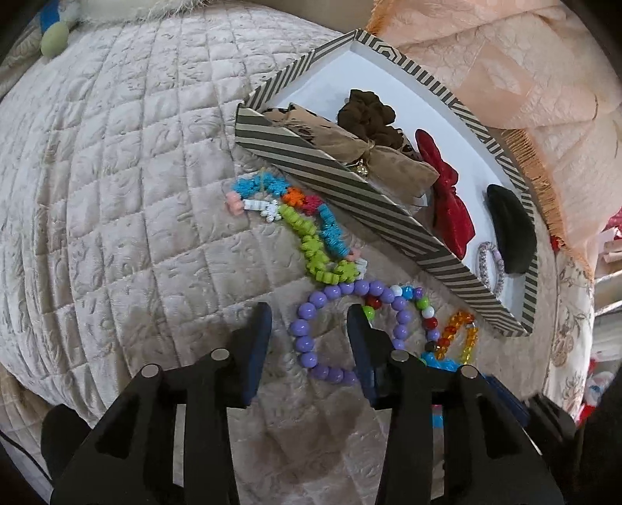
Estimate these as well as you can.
From the viewpoint of this photo, the spot at <285, 134> is 0.113 m away.
Out of the spot at <254, 180> and the spot at <430, 308>, the one further from the camera is the spot at <430, 308>.
The spot at <232, 119> has a depth from the camera of 0.147 m.
The spot at <254, 180> and the spot at <232, 119> sit about 0.061 m from each other.
The z-distance from the camera to the spot at <162, 343> is 0.100 m.
The spot at <224, 72> sits 0.156 m from the camera.
Relative to the camera, the spot at <290, 296> sits at a depth of 0.130 m.
